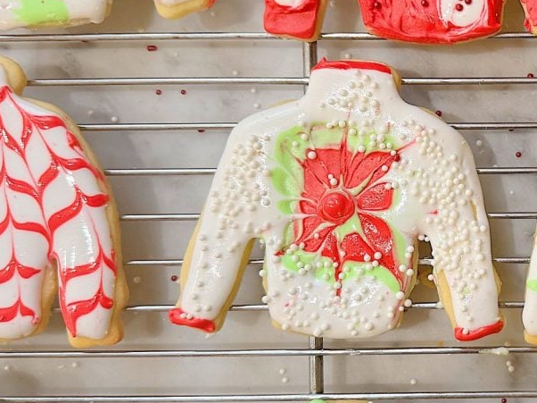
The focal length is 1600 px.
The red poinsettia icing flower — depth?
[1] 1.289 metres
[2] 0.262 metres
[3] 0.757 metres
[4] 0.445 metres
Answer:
[4] 0.445 metres
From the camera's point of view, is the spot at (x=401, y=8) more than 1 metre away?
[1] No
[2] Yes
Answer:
[1] No
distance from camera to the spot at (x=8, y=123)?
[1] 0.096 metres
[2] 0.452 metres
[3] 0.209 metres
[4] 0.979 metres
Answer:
[2] 0.452 metres
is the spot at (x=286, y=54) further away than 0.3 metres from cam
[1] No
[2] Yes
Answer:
[2] Yes
